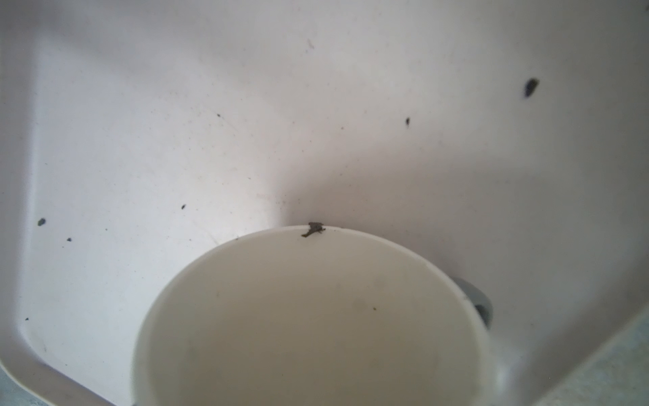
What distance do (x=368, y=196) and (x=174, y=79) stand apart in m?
0.10

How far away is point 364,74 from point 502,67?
0.05m

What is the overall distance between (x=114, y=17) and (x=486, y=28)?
14.4cm

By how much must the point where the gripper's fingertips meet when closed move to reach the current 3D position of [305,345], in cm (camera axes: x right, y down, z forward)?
(-0.1, -1.0, -1.7)

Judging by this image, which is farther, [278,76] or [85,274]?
[85,274]

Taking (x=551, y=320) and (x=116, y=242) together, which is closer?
(x=551, y=320)

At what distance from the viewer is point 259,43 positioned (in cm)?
8.9

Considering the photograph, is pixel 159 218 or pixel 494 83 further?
pixel 159 218

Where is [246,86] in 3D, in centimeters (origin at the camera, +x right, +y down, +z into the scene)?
(-2.7, -5.1, 9.4)

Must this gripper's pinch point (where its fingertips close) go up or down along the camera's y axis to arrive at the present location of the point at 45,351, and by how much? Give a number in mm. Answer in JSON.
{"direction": "down", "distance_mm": 34}

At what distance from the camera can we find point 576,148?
3.20 inches

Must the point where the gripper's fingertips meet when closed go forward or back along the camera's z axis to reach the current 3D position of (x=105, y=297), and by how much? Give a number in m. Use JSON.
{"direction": "forward", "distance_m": 0.041}

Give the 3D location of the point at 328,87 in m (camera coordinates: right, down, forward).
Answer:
(0.006, -0.048, 0.089)

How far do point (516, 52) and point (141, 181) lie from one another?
0.532ft

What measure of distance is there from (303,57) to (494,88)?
7.0 cm

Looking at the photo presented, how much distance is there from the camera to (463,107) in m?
0.08

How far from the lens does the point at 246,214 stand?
0.11 meters

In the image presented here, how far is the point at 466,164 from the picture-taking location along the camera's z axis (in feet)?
0.29

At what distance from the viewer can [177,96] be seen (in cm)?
10.0

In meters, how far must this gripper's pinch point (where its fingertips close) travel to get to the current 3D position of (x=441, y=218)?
0.07

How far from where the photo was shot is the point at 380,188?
0.10 meters

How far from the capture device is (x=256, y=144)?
9.9 centimetres

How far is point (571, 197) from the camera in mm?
85

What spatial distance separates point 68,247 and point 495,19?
0.731 ft

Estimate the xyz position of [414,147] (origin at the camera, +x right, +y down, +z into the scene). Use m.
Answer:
(0.040, -0.027, 0.090)
